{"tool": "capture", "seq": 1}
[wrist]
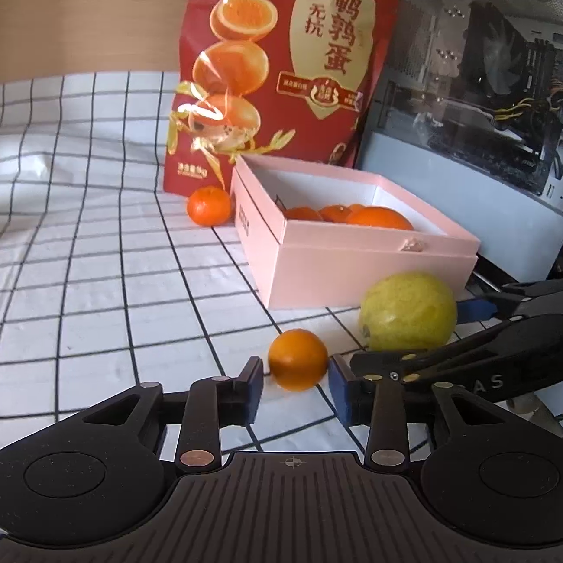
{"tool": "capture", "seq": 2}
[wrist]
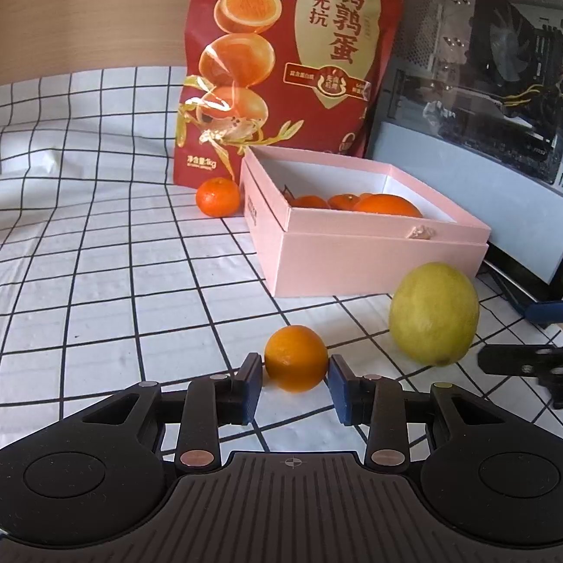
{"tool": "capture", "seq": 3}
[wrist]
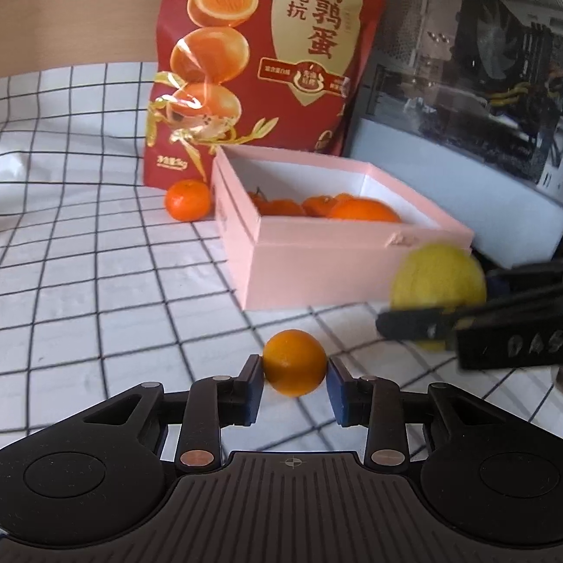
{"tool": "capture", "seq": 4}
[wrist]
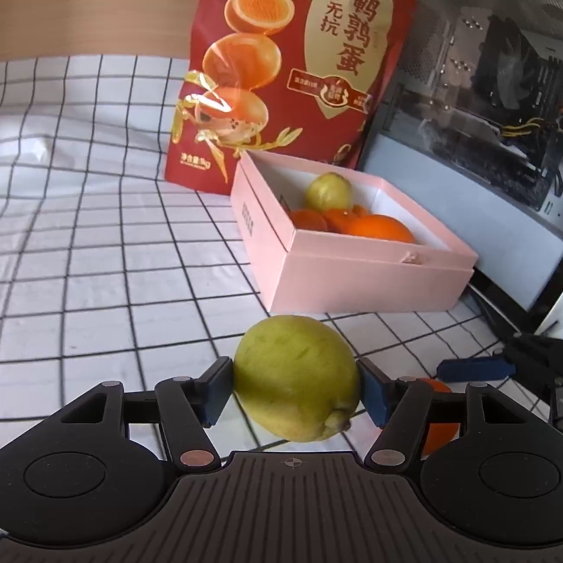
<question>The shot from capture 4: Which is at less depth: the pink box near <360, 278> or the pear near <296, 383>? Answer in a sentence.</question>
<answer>Checking the pink box near <360, 278> against the pear near <296, 383>, the one with less depth is the pear.</answer>
